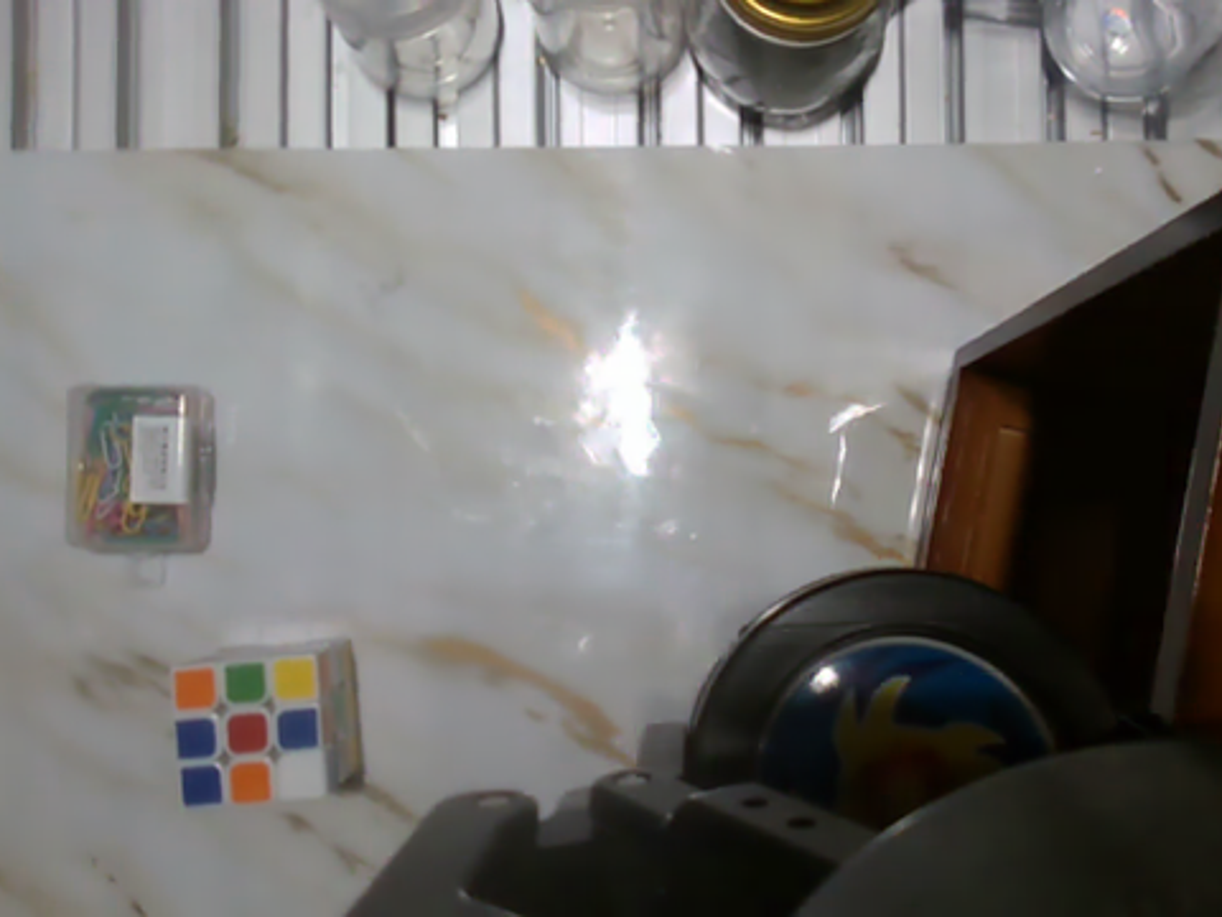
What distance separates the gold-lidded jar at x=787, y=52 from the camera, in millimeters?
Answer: I'd estimate 446 millimeters.
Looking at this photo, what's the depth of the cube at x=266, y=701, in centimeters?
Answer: That's 44 centimeters.
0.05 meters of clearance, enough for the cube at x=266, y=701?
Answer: nope
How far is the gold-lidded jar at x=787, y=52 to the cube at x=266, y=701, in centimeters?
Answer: ~32 centimeters
